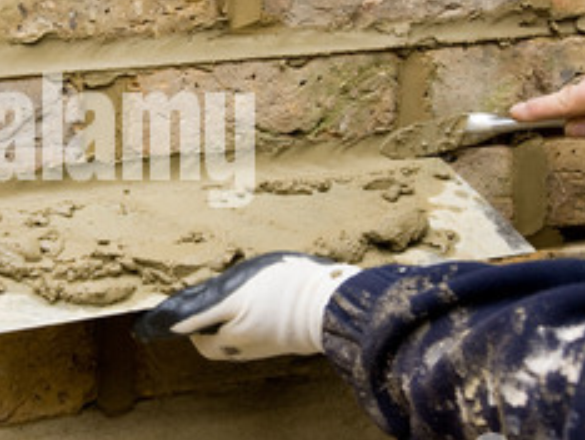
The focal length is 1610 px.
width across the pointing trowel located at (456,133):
0.020 m
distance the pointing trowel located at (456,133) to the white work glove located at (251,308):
0.224 m
